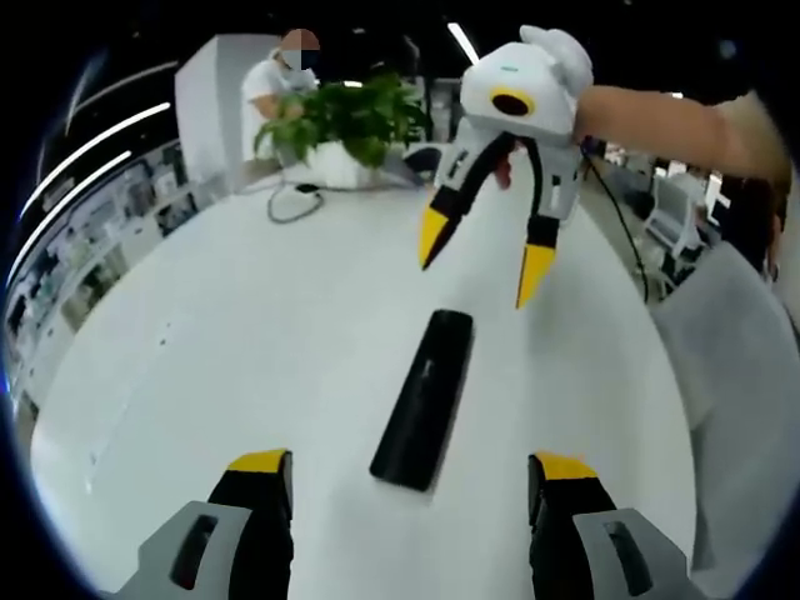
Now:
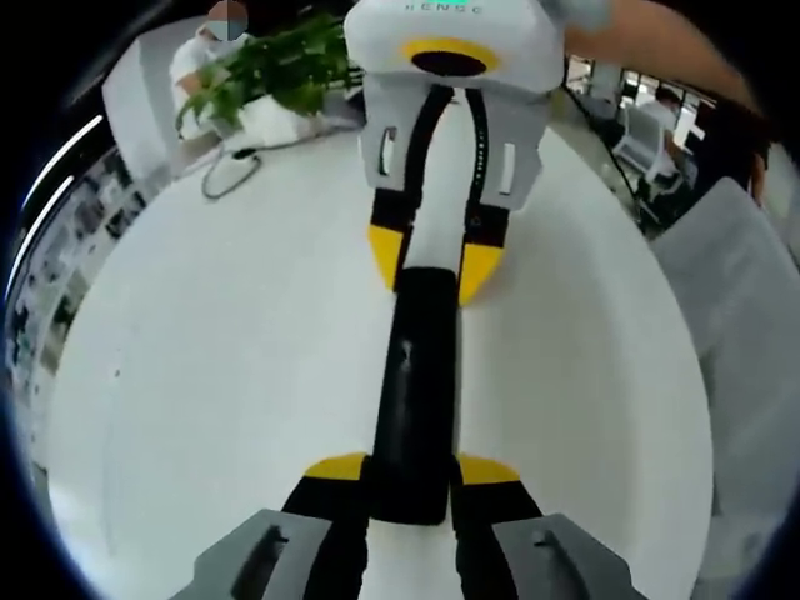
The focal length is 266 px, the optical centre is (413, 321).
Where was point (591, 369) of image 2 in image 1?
[581, 403]
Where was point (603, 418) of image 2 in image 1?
[587, 443]
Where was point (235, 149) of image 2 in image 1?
[298, 182]
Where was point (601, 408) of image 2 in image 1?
[587, 435]
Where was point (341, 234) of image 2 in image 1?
[391, 276]
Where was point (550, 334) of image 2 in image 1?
[548, 372]
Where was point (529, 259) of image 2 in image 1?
[540, 314]
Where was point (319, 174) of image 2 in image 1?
[375, 222]
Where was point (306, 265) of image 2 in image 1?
[359, 295]
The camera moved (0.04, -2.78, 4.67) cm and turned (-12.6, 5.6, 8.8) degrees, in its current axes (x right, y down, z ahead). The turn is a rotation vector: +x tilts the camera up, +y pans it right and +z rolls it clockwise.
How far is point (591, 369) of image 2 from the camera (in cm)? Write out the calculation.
Same point in image 1: (581, 403)
Lens distortion: too large to triangulate
Depth: about 15.0 cm
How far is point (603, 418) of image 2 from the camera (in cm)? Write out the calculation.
Same point in image 1: (587, 443)
Lens distortion: too large to triangulate
Depth: about 13.2 cm
